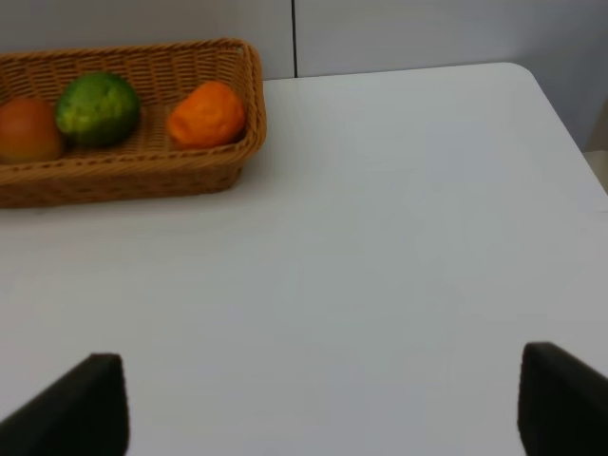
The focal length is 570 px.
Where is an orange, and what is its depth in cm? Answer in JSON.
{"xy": [207, 119], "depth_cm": 51.4}
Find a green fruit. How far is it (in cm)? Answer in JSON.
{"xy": [98, 106], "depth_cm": 55.2}
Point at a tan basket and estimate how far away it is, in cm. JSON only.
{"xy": [146, 166], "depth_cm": 48.5}
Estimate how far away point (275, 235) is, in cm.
51.8
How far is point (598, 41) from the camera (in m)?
0.708
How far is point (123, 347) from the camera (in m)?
0.440
